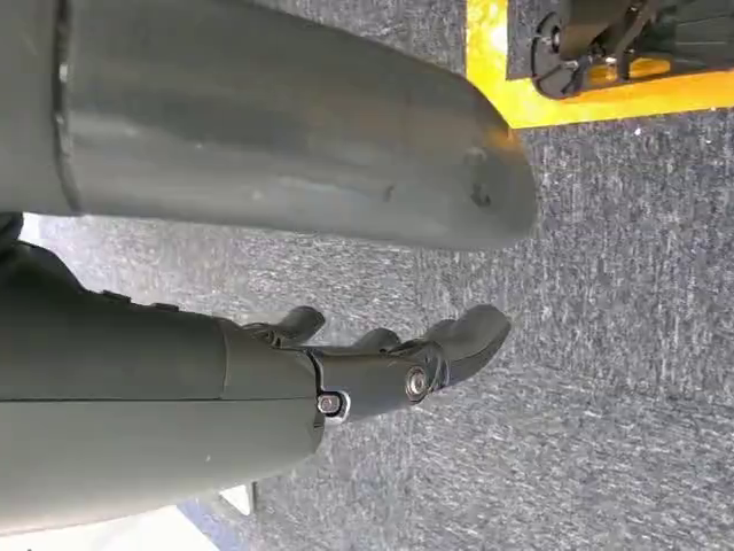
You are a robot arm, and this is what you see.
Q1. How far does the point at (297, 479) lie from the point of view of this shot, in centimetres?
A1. 120.5 centimetres

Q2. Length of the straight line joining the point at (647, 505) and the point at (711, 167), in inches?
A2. 16.9 inches

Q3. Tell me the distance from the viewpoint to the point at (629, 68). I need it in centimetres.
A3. 54.9 centimetres

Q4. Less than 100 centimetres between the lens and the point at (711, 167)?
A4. yes

